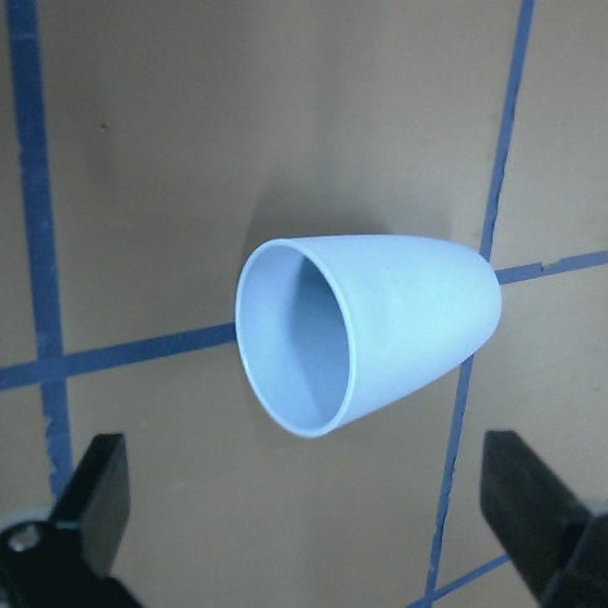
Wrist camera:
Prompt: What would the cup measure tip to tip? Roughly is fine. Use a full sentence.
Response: Tip to tip, the cup measures about 0.11 m.

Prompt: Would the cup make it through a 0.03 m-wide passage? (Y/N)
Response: N.

